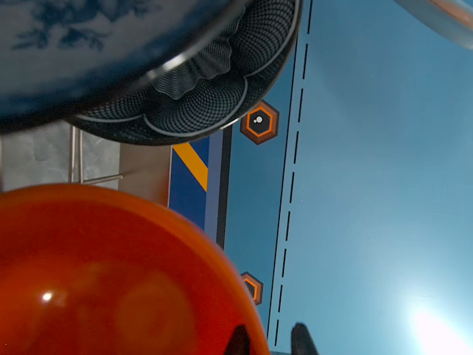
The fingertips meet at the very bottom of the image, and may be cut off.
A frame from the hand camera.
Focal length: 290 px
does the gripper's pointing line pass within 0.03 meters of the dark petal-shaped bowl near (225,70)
No
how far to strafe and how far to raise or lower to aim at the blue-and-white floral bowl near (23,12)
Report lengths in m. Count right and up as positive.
(-0.061, 0.089)
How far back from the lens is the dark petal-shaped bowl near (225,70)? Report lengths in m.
0.146
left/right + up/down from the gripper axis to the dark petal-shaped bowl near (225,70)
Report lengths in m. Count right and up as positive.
(-0.024, 0.067)
